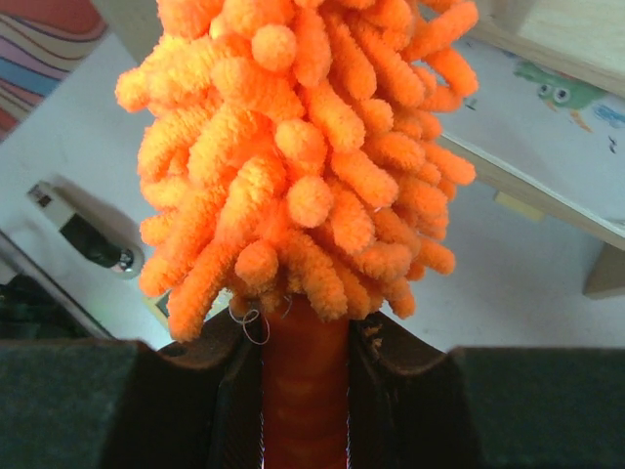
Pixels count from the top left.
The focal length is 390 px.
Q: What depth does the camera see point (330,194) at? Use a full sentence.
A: The distance between the camera and point (330,194) comes out to 8.3 cm.
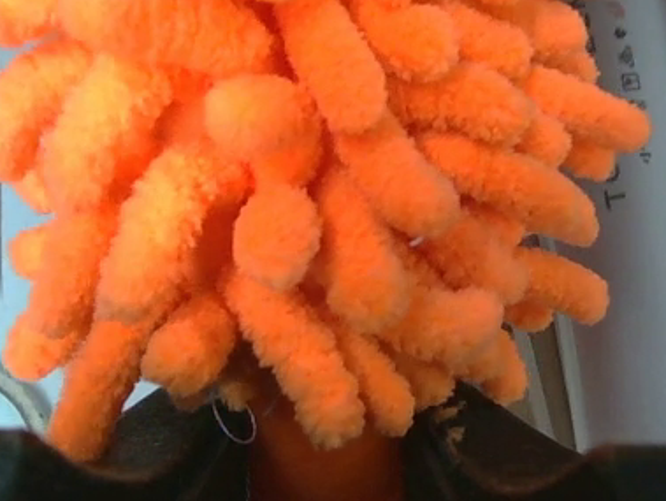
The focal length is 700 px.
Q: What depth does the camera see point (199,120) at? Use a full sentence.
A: The distance between the camera and point (199,120) comes out to 7.8 cm.
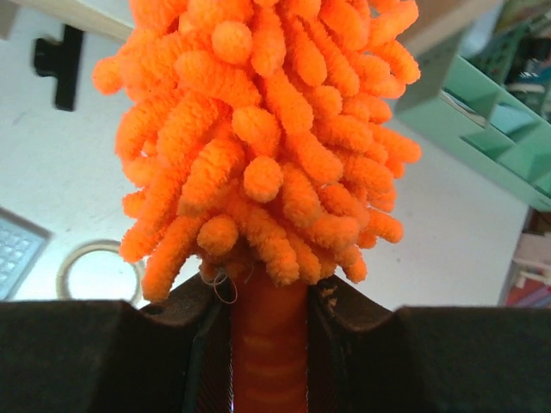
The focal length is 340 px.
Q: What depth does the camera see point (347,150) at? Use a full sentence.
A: The distance between the camera and point (347,150) comes out to 9.3 cm.
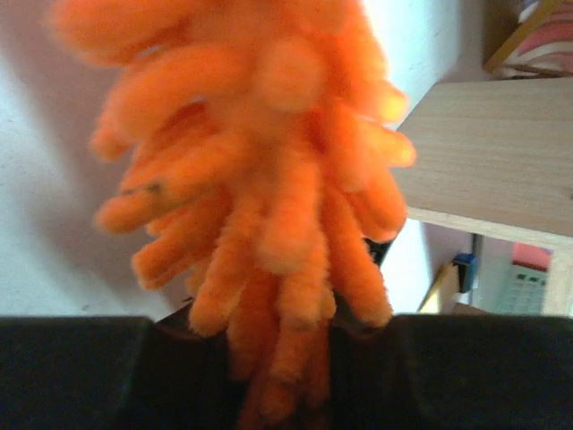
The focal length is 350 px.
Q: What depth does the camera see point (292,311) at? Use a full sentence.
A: The distance between the camera and point (292,311) comes out to 8.0 cm.
